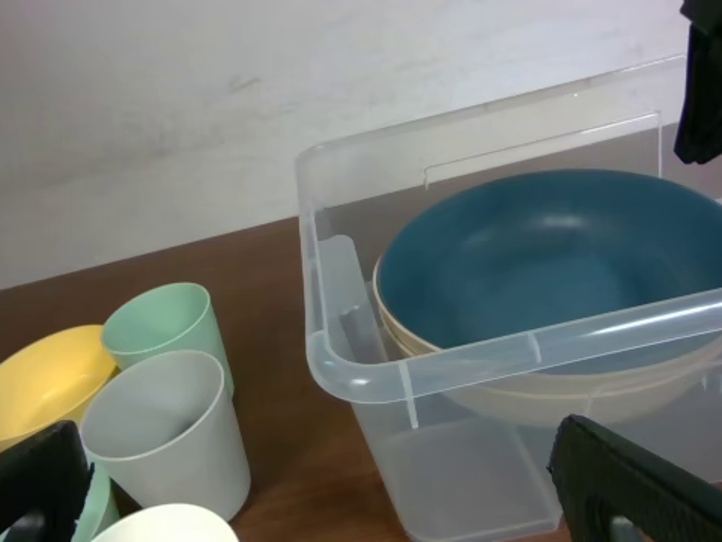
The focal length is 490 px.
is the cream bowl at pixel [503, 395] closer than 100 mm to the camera no
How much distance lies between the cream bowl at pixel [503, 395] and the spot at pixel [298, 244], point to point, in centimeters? 39.3 cm
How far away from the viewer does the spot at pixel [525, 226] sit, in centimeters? 38.7 cm
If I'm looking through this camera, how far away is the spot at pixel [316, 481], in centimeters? 28.7 cm
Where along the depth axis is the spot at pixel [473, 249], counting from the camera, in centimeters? 38.6 cm
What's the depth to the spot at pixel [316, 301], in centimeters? 21.4 cm
